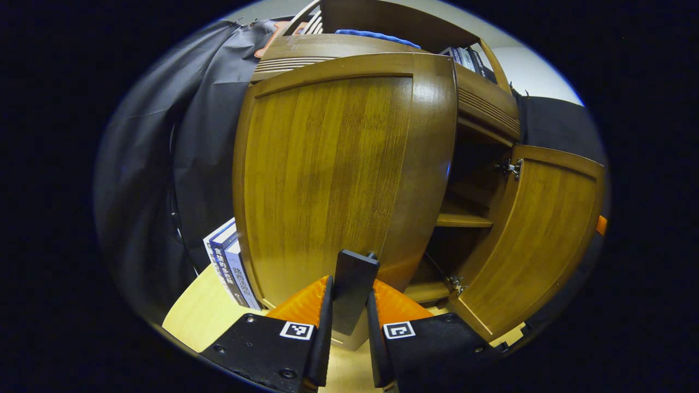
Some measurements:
closer one? the spot at pixel (377, 230) / the spot at pixel (440, 245)
Answer:
spot at pixel (377, 230)
For this image, is the spot at pixel (361, 144) less than 10 inches away from the camera?
Answer:
yes
how far away is the spot at pixel (221, 289) from the camera in this shot
Measure in inches. Number only.
Answer:
13.6
I want to know how far the spot at pixel (351, 99) is from the camera. Measure in inches. Number only.
Answer:
4.6
